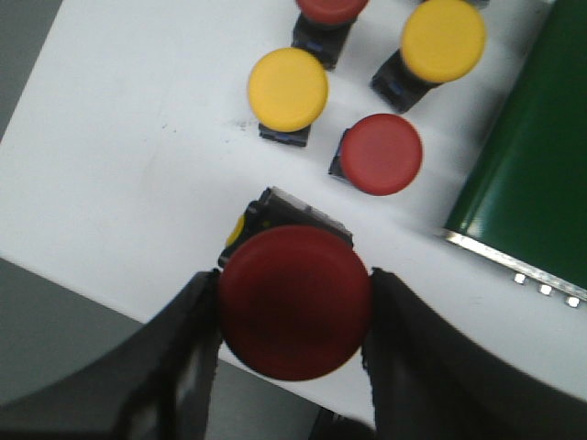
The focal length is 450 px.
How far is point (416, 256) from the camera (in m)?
0.283
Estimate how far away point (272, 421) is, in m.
1.076
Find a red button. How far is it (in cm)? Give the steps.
Position in the image: (294, 286)
Edge pixels: (294, 225), (294, 379)
Span in pixels = 379 − 225 = 154 px
True span ≈ 3.8 cm
Depth = focal length × true span ÷ span in pixels = 450 × 3.8 ÷ 154 = 11.1 cm
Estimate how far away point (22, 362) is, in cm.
110.3
